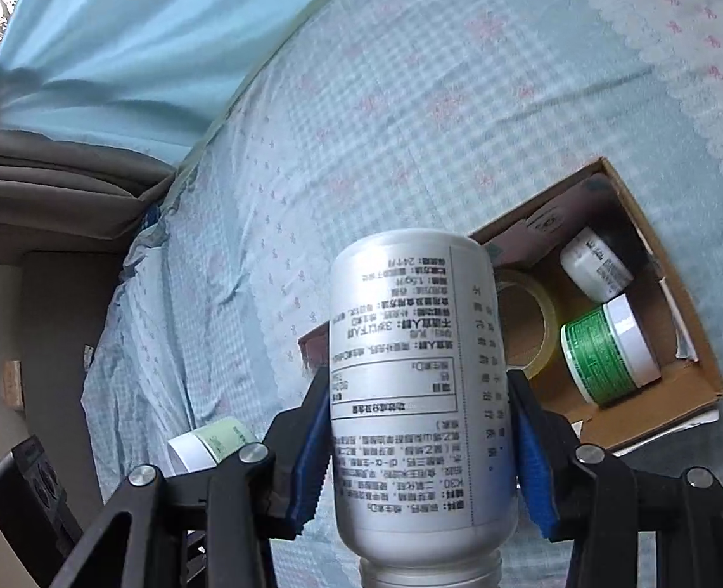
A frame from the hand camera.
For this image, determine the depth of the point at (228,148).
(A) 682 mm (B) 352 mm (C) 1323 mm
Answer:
A
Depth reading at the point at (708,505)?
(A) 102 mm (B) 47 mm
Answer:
B
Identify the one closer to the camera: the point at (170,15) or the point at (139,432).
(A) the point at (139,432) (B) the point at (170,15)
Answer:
B
